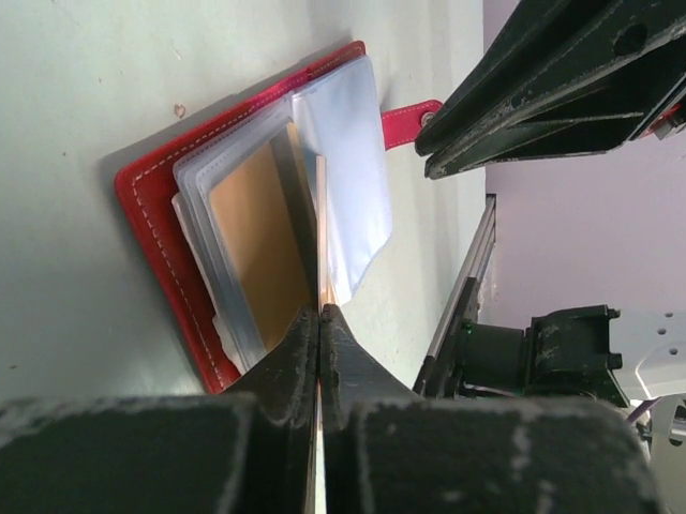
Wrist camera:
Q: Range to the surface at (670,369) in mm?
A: 357
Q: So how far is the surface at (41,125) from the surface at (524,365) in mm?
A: 429
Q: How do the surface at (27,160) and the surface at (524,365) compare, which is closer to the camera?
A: surface at (27,160)
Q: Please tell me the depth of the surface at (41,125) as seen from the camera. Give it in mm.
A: 90
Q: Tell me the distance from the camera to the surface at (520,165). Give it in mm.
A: 673
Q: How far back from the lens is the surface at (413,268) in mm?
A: 340
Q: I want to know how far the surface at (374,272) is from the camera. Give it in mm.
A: 270
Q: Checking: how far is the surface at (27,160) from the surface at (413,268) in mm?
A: 277
